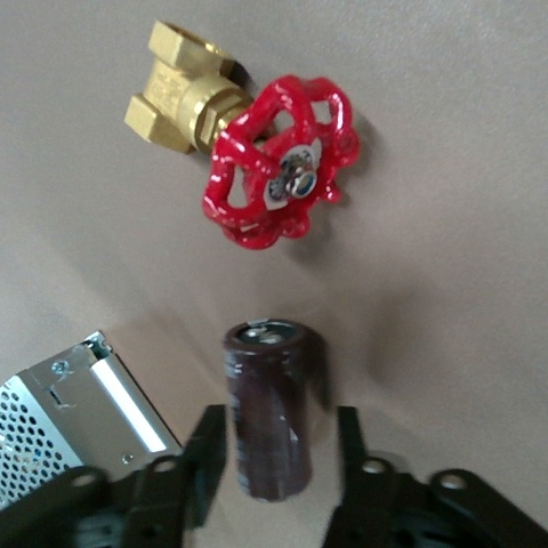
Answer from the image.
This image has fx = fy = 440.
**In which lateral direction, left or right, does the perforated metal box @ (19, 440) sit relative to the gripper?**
The perforated metal box @ (19, 440)? left.

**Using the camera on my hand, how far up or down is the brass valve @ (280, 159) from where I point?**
Target offset 9.6 cm up.

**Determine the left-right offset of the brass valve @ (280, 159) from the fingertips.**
Approximately 0.4 cm right.

